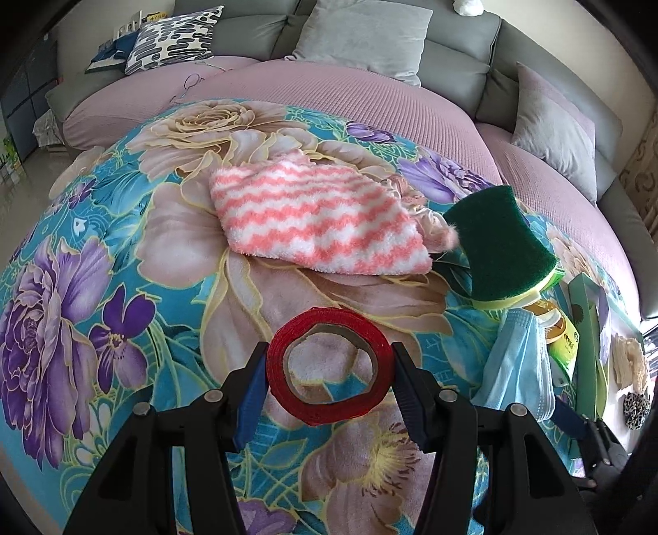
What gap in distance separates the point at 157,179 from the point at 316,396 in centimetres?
23.3

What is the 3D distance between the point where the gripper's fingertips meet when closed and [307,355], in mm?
23

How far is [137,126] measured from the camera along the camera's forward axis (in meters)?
0.251

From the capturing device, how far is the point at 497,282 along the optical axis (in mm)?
152

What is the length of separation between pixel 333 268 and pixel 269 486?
0.141 meters

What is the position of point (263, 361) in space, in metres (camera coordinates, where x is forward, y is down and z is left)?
(0.103, 0.034, 0.028)

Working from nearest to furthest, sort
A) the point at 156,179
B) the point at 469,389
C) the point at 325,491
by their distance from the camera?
the point at 325,491, the point at 469,389, the point at 156,179

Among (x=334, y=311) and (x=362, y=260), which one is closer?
(x=334, y=311)

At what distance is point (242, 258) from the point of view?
0.172 metres

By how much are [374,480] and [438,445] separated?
84 millimetres

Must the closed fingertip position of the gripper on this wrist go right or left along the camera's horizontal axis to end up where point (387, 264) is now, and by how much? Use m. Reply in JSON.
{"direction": "right", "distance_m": 0.040}

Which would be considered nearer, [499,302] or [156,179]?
[499,302]

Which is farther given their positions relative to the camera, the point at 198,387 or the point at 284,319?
the point at 284,319

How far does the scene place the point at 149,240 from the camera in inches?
6.40

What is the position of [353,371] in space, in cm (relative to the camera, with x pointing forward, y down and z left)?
(14.6, 5.3, -1.5)

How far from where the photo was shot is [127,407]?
10.5cm

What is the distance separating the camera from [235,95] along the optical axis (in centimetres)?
34.3

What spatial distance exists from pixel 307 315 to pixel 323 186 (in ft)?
0.373

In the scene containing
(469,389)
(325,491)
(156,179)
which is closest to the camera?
(325,491)

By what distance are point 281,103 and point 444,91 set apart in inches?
25.53

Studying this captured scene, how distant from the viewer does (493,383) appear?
12.3cm

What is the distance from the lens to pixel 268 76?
411mm

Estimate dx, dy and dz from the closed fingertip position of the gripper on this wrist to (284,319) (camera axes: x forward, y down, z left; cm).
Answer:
(2.6, -1.2, 2.7)

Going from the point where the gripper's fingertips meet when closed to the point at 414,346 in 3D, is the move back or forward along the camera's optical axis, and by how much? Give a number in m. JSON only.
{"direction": "forward", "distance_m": 0.025}

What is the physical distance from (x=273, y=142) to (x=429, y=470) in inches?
12.75

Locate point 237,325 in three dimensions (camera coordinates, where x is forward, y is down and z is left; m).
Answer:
(0.149, 0.026, 0.057)

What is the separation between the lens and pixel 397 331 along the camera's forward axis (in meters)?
0.160
